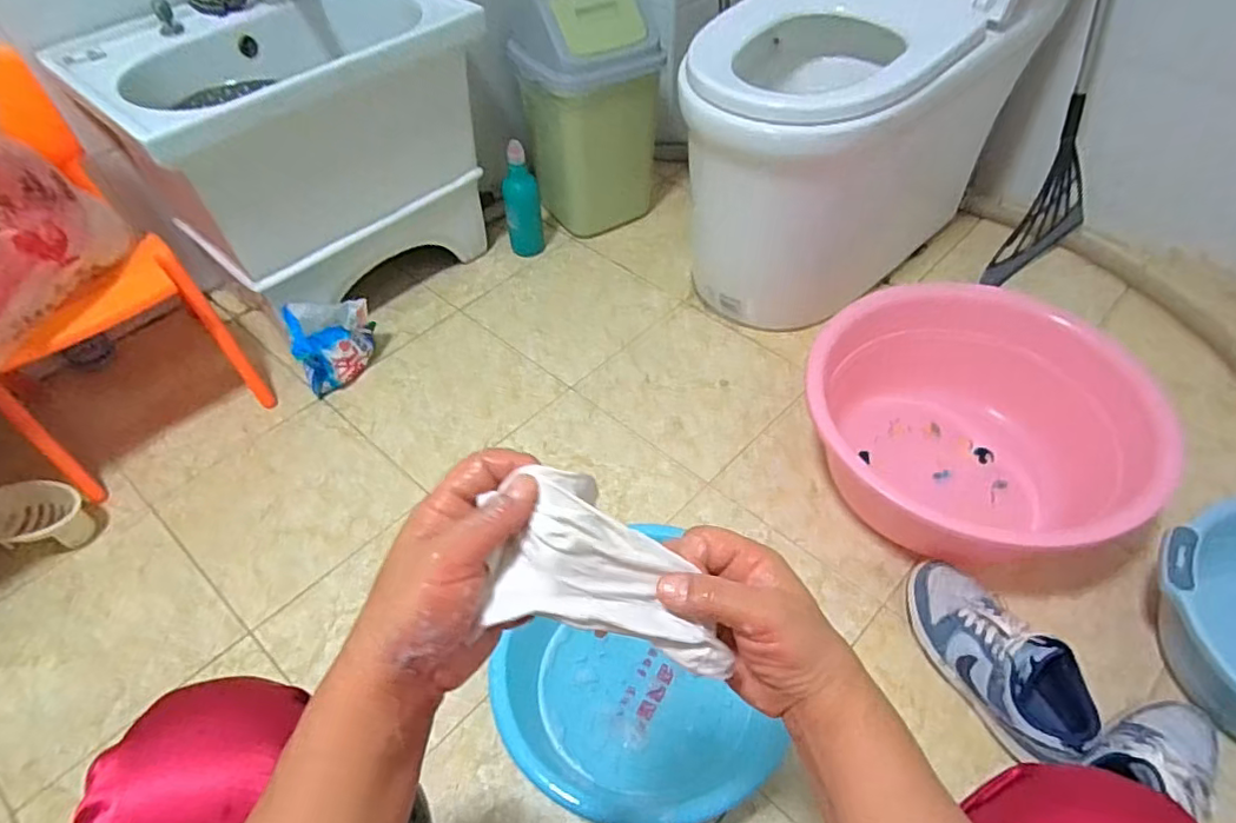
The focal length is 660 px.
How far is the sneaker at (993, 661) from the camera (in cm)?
82.8
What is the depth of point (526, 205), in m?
1.292
